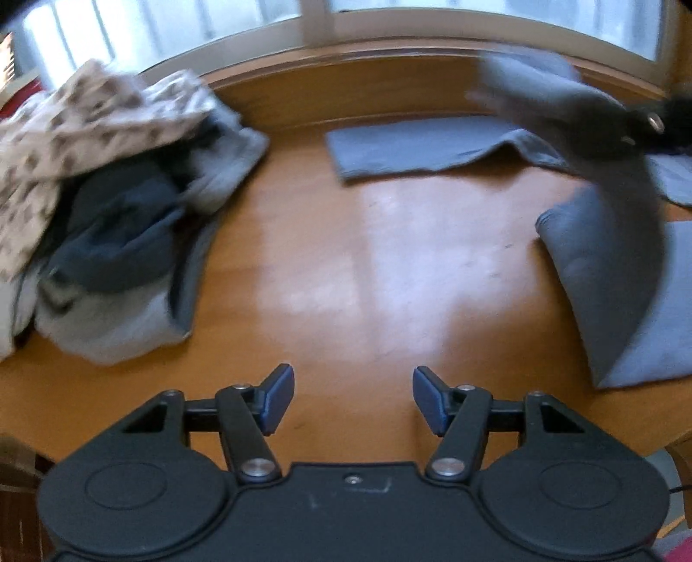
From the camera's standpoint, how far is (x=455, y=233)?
0.231 m

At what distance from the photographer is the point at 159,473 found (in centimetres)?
5.0

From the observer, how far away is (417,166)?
28.5 cm

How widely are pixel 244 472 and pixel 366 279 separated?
0.170 m

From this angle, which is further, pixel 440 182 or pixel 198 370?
pixel 440 182

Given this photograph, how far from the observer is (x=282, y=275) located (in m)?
0.228

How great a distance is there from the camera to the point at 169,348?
20.4cm

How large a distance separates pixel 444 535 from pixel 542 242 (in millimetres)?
233

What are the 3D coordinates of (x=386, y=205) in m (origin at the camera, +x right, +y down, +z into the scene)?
(0.029, -0.072, 0.258)

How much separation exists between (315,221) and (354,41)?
32.9cm

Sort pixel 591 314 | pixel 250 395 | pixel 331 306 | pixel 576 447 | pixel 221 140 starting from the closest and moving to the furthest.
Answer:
1. pixel 576 447
2. pixel 250 395
3. pixel 591 314
4. pixel 331 306
5. pixel 221 140

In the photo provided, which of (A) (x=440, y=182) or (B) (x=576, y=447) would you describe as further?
(A) (x=440, y=182)

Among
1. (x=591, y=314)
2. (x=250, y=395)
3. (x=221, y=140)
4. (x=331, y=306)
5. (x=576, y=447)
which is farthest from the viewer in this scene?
(x=221, y=140)

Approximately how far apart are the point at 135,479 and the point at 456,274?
20.5cm

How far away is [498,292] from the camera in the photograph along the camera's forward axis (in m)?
0.196

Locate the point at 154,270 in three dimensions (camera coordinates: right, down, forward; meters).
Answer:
(-0.137, -0.016, 0.195)

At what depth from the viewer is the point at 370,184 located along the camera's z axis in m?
0.278

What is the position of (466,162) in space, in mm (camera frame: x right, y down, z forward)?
(110, -125, 276)

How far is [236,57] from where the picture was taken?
381mm

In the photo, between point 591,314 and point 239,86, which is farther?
point 239,86

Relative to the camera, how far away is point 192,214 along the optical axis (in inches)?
10.01

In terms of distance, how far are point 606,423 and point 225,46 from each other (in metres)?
0.627

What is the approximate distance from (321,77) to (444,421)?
0.386 meters
